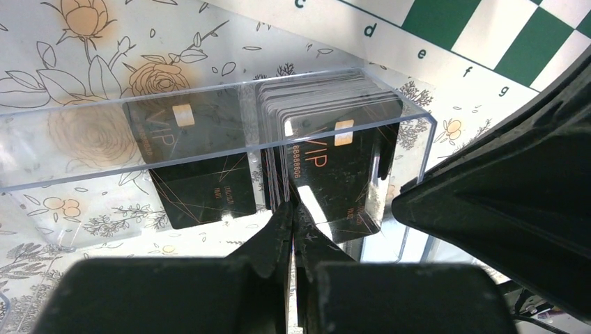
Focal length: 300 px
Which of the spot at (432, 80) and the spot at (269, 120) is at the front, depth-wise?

spot at (269, 120)

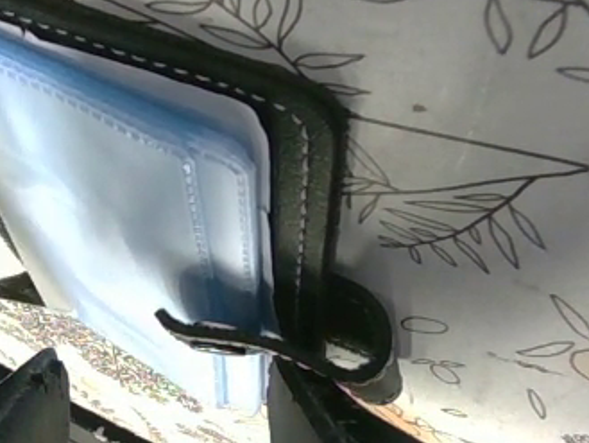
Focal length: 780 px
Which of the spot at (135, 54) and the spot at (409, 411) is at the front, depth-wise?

spot at (135, 54)

